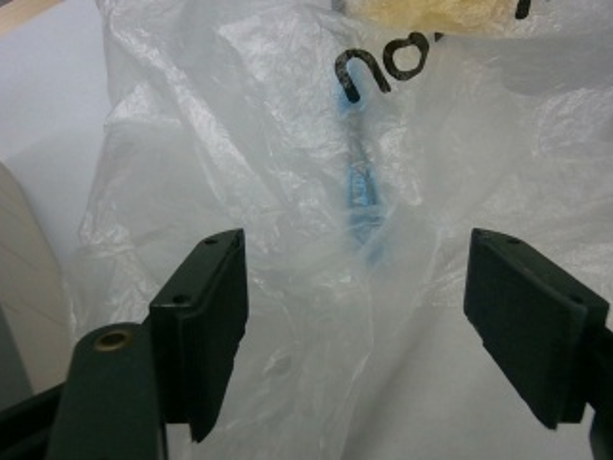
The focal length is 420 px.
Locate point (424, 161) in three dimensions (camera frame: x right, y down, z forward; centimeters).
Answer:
(5.7, -3.3, 20.0)

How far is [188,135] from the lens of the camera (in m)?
0.22

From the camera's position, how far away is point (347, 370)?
157 mm

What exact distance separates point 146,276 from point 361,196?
0.342ft

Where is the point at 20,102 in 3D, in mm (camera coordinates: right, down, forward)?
(-184, -82, 273)

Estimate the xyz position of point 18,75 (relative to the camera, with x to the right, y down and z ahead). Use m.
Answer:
(-0.196, -0.105, 0.290)

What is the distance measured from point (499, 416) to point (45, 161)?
0.849 feet

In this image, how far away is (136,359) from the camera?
0.06m

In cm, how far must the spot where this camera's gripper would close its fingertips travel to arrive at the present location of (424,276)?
6.9

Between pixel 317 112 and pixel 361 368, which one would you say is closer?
pixel 361 368

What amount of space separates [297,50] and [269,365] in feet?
0.55

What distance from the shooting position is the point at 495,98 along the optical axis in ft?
0.70

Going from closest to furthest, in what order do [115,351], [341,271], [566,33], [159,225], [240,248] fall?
[115,351]
[240,248]
[341,271]
[159,225]
[566,33]

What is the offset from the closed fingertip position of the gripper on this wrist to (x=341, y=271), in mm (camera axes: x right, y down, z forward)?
(1, 10, 65)

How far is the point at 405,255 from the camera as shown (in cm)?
17.7

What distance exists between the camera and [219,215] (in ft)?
0.66

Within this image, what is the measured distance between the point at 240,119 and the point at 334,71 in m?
0.06

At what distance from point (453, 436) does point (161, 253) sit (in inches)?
5.57

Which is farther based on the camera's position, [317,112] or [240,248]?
[317,112]

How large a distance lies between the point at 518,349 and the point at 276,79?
0.623ft

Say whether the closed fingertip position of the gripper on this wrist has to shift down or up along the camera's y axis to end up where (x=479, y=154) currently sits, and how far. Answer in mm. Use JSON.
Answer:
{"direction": "up", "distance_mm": 44}

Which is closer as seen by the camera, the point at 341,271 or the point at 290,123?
the point at 341,271

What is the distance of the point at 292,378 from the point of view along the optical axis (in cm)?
15.8

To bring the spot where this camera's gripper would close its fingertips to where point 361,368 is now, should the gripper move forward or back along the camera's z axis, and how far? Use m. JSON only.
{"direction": "forward", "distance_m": 0.044}

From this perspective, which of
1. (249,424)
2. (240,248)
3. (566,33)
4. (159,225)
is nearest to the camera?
(240,248)

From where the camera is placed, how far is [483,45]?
0.23 meters

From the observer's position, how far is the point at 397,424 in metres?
0.14
